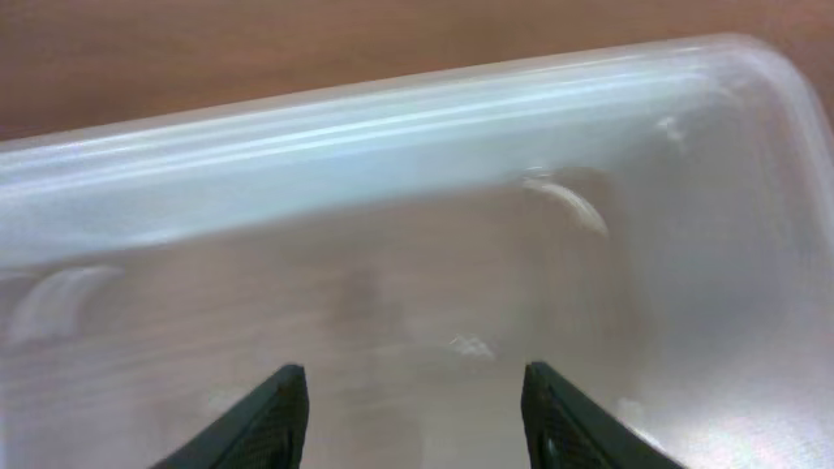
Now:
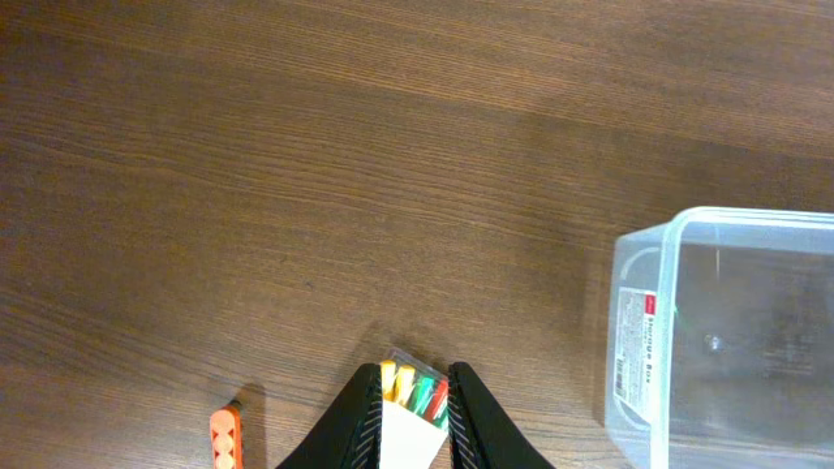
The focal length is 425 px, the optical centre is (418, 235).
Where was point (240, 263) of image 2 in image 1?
out of view
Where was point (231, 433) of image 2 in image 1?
out of view
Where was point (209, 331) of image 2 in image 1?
out of view
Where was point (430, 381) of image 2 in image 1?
out of view
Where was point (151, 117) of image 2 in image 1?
out of view
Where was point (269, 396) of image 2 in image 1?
out of view
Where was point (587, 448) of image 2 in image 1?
out of view
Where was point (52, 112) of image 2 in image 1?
out of view
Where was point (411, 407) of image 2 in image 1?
out of view
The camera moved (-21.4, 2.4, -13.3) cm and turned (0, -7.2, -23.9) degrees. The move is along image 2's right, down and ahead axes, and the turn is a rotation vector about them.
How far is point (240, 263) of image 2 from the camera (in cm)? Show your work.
In image 1: out of view, so can't triangulate
Depth ≈ 34.7 cm
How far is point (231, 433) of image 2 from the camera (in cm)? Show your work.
In image 1: out of view, so can't triangulate
Depth ≈ 31.9 cm
